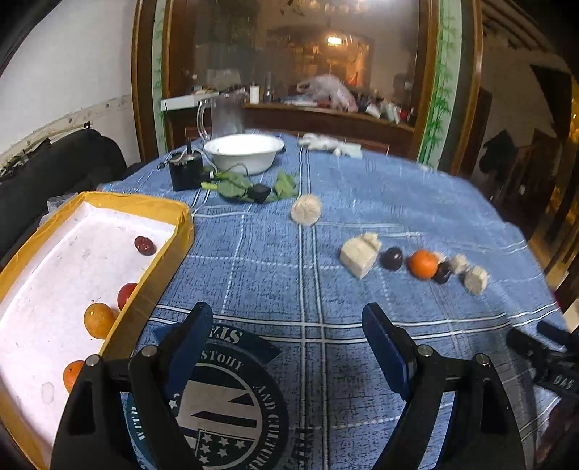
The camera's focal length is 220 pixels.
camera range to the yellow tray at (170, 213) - 23.9 cm.
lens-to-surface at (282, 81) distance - 86.3 cm.
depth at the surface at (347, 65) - 74.9 cm.
